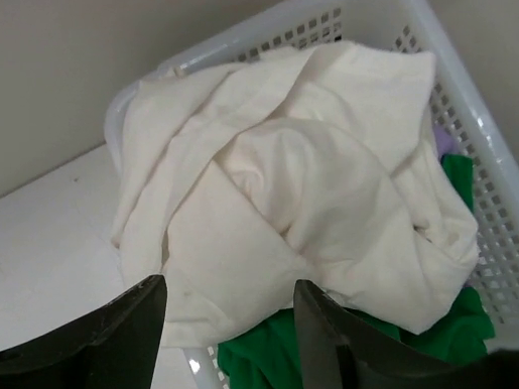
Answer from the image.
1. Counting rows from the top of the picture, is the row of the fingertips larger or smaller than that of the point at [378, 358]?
Smaller
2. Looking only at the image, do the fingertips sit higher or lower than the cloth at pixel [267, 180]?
Lower
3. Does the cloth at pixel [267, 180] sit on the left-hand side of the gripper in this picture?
Nope
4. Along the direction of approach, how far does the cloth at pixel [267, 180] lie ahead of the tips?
93 millimeters
